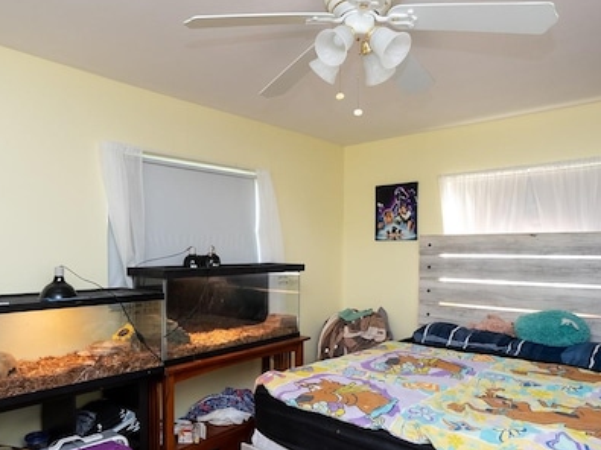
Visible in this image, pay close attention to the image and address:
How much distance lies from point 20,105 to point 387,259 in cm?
311

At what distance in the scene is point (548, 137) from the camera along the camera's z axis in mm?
3638

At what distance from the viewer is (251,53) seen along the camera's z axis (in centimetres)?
249

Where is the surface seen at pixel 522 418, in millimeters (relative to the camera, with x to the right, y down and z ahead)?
(946, 838, 2017)

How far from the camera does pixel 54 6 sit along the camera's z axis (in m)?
2.01

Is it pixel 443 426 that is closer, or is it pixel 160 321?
pixel 443 426

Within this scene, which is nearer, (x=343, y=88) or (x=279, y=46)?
(x=279, y=46)

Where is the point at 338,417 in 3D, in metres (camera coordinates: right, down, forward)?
(0.17, 0.89, 2.09)

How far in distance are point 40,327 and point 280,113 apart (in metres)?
2.25

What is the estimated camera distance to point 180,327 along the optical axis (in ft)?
8.71

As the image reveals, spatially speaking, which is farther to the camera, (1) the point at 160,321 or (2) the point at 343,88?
(2) the point at 343,88

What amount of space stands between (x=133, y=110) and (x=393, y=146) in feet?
7.79

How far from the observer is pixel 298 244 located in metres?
4.12

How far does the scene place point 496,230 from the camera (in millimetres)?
3799

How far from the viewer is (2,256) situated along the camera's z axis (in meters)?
2.29

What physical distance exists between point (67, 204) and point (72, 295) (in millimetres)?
654

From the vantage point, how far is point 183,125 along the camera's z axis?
322 cm

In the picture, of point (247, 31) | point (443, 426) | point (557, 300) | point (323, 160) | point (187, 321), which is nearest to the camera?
point (443, 426)

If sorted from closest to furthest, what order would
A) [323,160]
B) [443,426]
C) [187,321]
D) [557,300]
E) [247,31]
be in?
1. [443,426]
2. [247,31]
3. [187,321]
4. [557,300]
5. [323,160]

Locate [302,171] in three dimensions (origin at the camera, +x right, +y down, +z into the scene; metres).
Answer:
(0.00, -0.46, 4.20)

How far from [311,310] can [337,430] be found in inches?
86.2

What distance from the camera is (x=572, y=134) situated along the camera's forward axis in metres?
3.55

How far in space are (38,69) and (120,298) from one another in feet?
4.33
